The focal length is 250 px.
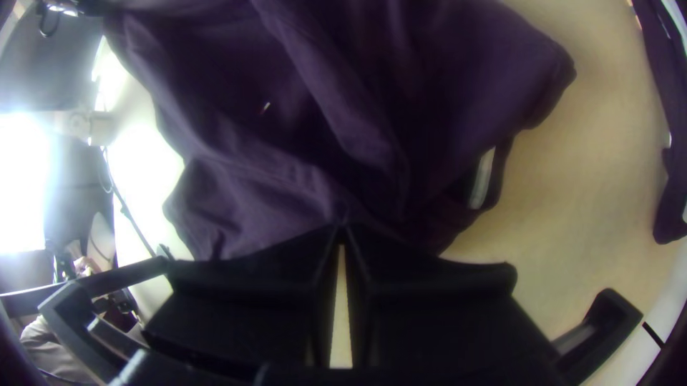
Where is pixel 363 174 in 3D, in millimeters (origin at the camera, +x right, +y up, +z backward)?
(10, -6, -127)

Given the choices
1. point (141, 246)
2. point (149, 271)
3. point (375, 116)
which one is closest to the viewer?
point (375, 116)

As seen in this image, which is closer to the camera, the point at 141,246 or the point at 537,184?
the point at 537,184

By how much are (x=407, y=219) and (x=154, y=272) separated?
0.33 m

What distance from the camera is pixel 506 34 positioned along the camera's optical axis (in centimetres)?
10.2

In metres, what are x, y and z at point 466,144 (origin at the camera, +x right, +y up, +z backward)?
(0.060, 0.009, -0.110)

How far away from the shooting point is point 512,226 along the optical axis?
133 millimetres

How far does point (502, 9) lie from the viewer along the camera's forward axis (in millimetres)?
102

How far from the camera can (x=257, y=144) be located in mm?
148

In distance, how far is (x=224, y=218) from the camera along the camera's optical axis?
0.569 feet

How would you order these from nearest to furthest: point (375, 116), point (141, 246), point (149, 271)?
point (375, 116), point (149, 271), point (141, 246)

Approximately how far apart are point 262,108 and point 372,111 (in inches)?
3.42

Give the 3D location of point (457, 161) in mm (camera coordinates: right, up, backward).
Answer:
(57, 1, -114)

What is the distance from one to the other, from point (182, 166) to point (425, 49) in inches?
10.36

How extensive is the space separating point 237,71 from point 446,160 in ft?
0.51

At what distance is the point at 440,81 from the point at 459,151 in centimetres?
3.8

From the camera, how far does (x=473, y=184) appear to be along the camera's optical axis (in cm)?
14.2

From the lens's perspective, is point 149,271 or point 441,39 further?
point 149,271

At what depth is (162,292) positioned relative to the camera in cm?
28.1

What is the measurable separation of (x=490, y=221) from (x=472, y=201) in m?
0.02

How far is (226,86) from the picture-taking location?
16.5cm

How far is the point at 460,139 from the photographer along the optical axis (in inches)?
4.36
